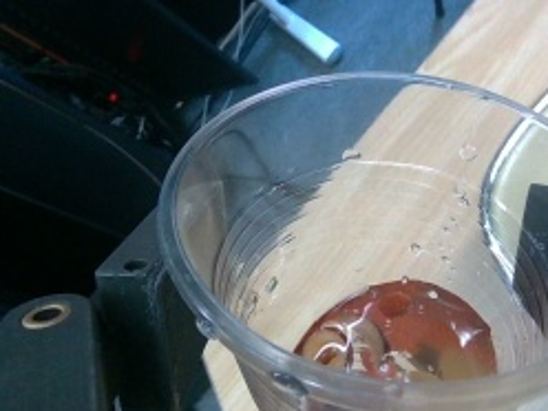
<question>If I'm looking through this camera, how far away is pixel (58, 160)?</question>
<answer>approximately 1.20 meters</answer>
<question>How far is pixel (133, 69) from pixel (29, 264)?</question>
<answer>approximately 0.83 meters</answer>
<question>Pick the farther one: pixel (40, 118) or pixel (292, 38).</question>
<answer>pixel (292, 38)</answer>
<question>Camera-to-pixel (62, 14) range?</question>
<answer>approximately 1.55 meters</answer>
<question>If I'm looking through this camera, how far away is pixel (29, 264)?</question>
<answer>approximately 1.26 meters</answer>
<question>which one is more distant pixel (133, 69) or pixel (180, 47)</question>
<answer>pixel (133, 69)</answer>
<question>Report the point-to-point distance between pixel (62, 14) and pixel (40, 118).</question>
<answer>approximately 0.58 meters</answer>
